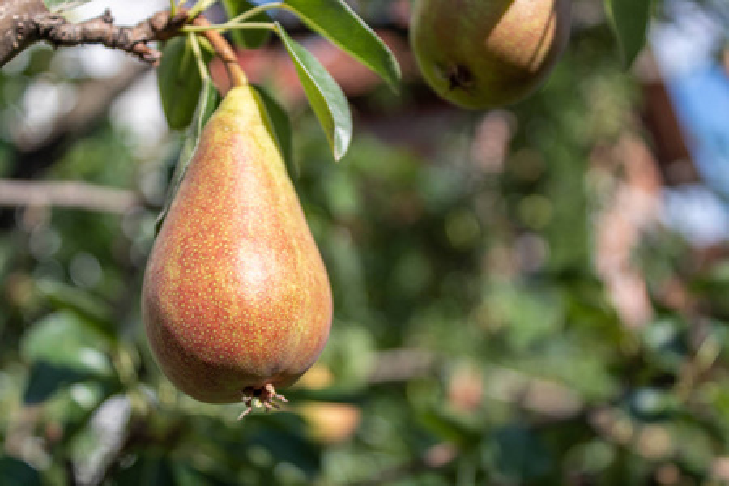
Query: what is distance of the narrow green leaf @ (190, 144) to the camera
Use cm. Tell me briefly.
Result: About 38.7 cm from the camera.
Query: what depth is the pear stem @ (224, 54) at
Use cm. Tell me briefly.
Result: I'd say 40.7 cm.
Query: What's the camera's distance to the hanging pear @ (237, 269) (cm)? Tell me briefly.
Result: Estimated at 35.9 cm.
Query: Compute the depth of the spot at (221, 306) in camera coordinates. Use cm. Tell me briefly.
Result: About 35.6 cm.
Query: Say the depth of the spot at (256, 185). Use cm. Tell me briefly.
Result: 38.6 cm from the camera.
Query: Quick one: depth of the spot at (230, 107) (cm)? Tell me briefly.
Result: That's 40.6 cm.
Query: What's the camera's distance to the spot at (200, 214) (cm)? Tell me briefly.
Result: Roughly 37.3 cm from the viewpoint.
